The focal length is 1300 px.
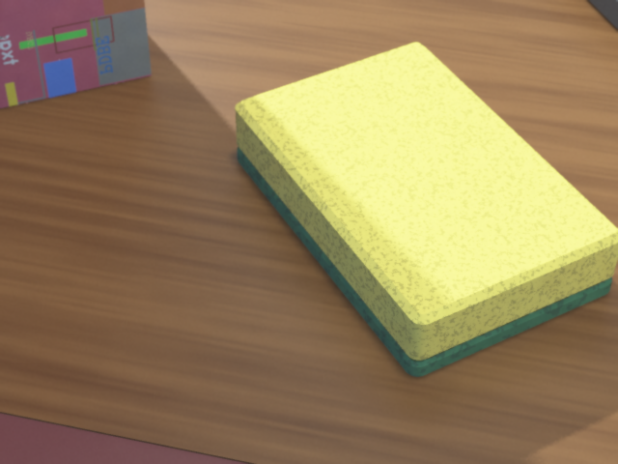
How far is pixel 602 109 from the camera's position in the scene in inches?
17.66

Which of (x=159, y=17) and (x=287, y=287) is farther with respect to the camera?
(x=159, y=17)

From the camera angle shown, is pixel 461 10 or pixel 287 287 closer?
pixel 287 287

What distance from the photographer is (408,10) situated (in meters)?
0.492

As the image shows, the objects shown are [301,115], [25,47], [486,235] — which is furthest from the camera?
[25,47]

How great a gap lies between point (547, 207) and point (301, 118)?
8.2cm

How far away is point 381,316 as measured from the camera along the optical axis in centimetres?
36.3

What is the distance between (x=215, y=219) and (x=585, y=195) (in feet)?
0.388

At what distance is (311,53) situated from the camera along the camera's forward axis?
1.545 feet

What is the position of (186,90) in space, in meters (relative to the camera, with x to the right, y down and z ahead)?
(-0.043, -0.049, 0.455)

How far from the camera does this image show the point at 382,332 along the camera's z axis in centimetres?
36.7

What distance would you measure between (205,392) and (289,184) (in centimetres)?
7.2

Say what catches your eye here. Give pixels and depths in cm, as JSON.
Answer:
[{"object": "sponge", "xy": [424, 206], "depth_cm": 37.6}]

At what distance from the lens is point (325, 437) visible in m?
0.346

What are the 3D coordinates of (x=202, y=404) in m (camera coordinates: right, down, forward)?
(-0.029, 0.047, 0.354)

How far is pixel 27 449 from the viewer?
1.127 feet

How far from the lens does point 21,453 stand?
343 mm

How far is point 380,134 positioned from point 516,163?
0.138ft
